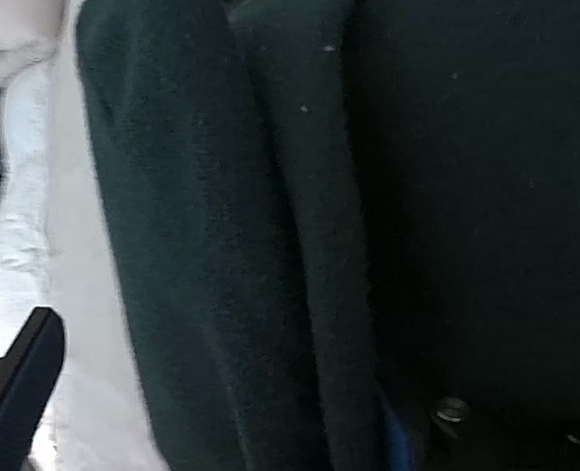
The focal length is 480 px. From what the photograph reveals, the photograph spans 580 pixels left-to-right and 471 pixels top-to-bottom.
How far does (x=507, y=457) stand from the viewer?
0.075 meters

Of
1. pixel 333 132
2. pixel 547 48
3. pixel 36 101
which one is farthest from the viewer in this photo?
pixel 36 101

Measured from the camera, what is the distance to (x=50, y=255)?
2.716 feet

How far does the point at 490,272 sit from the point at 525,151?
0.088ft

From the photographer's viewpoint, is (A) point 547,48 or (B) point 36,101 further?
(B) point 36,101

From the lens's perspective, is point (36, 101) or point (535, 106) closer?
point (535, 106)

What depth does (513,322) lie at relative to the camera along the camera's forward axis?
9.6cm

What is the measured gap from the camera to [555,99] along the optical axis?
0.088 m

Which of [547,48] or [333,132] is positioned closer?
[547,48]

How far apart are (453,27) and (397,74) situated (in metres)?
0.019

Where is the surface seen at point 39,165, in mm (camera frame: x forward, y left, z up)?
(1012, 585, 159)

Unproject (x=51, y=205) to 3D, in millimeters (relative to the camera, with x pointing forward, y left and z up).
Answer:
(833, 450, 52)

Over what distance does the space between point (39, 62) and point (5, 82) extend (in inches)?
8.60

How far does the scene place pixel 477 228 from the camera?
0.101 meters

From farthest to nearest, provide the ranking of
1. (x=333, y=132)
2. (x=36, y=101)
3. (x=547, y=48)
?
(x=36, y=101), (x=333, y=132), (x=547, y=48)

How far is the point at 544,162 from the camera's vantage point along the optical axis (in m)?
0.089

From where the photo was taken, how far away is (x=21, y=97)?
3.413 ft

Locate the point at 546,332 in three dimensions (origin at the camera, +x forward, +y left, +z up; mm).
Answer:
(90, -55, -21)

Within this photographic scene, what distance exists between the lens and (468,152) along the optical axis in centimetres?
10.2

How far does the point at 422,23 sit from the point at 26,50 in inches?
43.76

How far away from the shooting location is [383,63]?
0.381 feet

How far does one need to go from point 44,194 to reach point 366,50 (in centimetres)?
102.7

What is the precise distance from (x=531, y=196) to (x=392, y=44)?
0.051m
